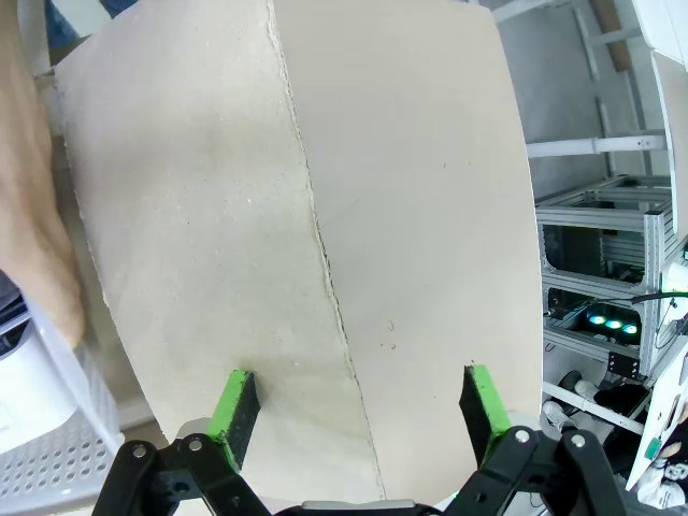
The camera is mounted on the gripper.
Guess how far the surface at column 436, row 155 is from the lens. 350 millimetres
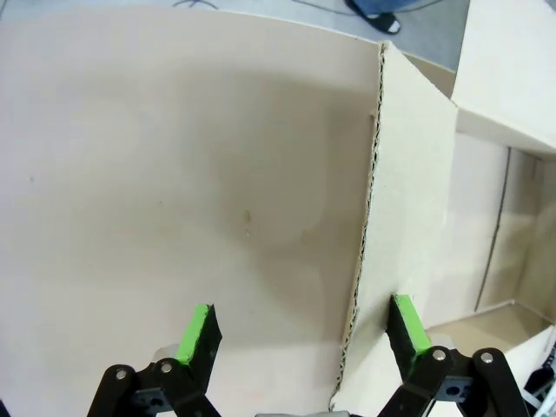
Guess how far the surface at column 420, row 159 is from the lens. 125 millimetres
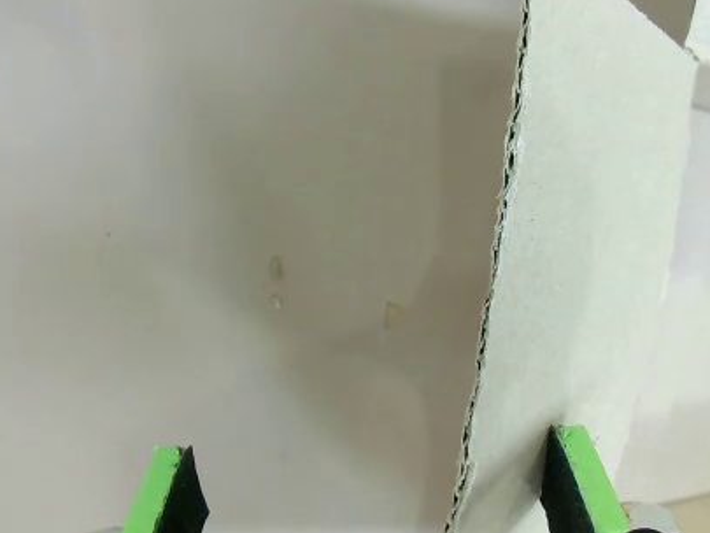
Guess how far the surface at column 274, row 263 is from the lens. 267 millimetres
